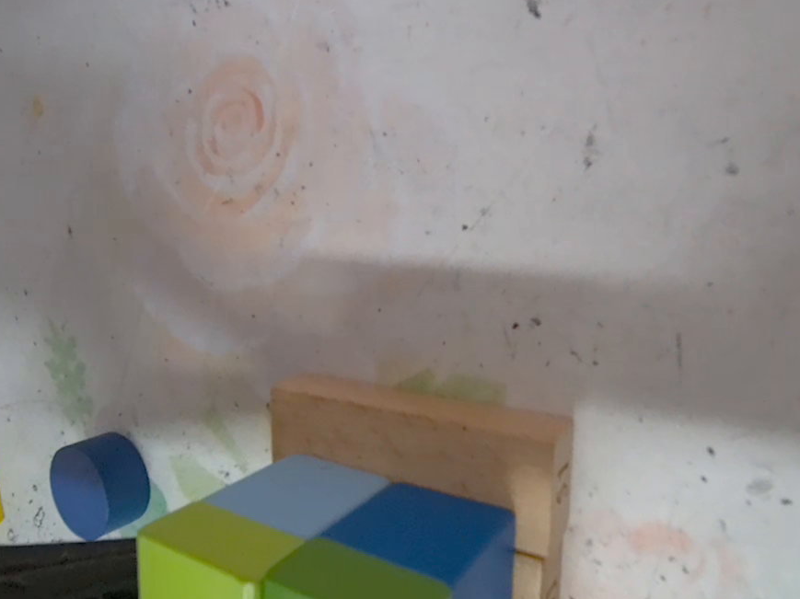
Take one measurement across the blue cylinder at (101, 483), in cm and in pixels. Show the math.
Actual size ≈ 3.0 cm
Endpoints: (55, 502), (145, 467)
Apparent size = √((145 - 55)² + (502 - 467)²) = 97 px
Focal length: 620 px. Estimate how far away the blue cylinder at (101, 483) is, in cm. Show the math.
Distance = focal length · actual size / apparent size = 620 · 3.0 / 97 = 19.2 cm
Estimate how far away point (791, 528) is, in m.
0.121
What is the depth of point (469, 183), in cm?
14.0
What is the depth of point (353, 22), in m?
0.147
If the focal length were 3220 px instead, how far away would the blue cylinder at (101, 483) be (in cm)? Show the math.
Distance = focal length · actual size / apparent size = 3220 · 3.0 / 97 = 99.6 cm
